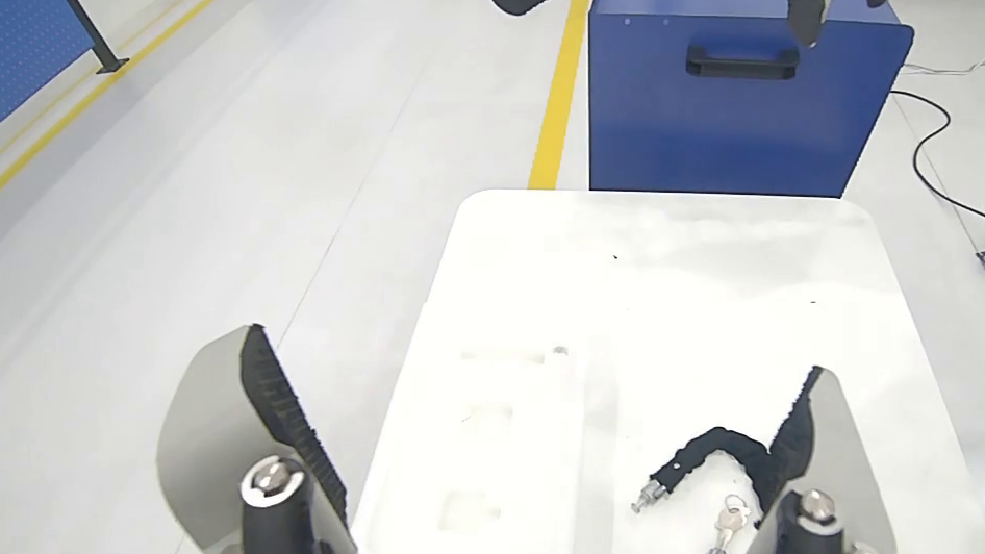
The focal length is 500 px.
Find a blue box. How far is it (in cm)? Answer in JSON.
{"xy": [681, 116], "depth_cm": 71.3}
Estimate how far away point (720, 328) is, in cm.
59.2
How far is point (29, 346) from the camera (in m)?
1.441
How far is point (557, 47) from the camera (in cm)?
228.8
